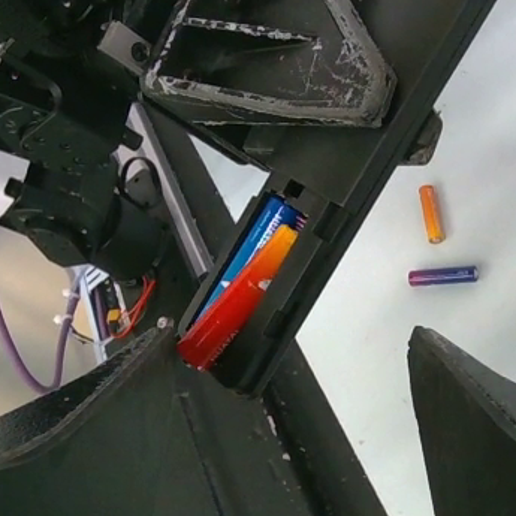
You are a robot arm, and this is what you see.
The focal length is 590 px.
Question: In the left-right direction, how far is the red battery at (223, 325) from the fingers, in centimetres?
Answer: 1.7 centimetres left

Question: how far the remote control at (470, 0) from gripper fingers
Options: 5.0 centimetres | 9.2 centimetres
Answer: 9.2 centimetres

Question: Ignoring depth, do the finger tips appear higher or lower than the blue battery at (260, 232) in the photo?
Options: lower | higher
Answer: lower

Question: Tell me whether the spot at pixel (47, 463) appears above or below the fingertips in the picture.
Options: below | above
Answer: below

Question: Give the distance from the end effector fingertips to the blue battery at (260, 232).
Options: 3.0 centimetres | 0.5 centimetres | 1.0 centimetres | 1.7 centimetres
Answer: 3.0 centimetres

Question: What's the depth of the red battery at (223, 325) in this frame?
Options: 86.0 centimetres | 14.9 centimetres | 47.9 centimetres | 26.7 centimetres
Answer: 14.9 centimetres

